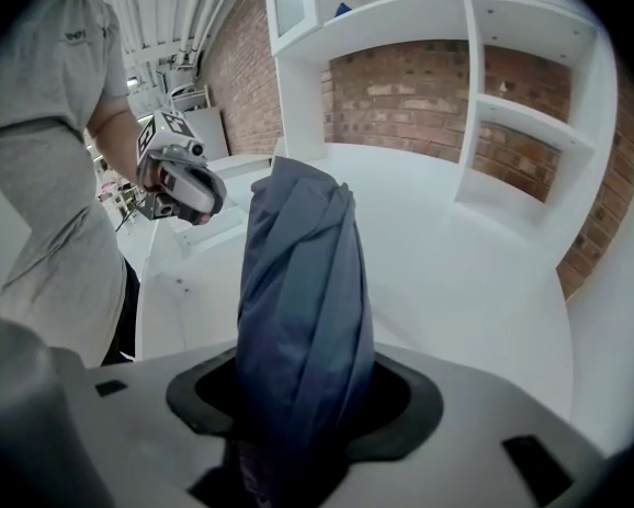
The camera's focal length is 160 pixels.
In camera coordinates, the point at <222, 187> has a depth of 21 centimeters.
The distance between the lens and the point at <272, 203> is 8 centimeters.
Between the point at <442, 251> and the point at <395, 298>, the more distant from the lens is the point at <442, 251>.
The distance from the camera to the point at <183, 251> minus the distance to the point at <187, 134> comes out to 37 centimeters.
Relative to the camera, the point at <211, 313> sits at a depth of 28 centimeters.
The distance separating the point at <187, 134> and the point at <395, 298> is roughly 38 centimeters.
